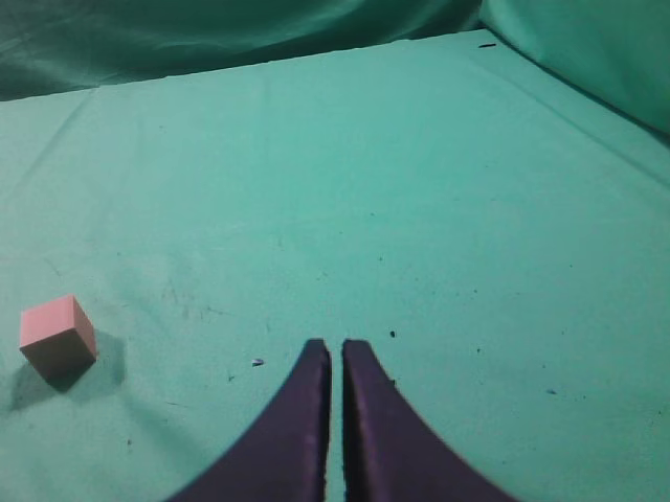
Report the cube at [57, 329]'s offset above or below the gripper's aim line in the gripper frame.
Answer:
Down by 3.8 in.
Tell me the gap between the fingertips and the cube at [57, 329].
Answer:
Approximately 9.1 in.
